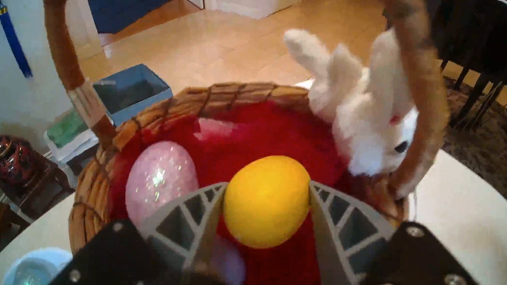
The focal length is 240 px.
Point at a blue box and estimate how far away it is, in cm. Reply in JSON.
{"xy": [137, 88], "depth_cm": 141.3}
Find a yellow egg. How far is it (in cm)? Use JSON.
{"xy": [266, 195], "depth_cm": 10.4}
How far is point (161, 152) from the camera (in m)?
0.134
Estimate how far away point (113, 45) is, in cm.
234.0
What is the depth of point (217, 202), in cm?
10.1
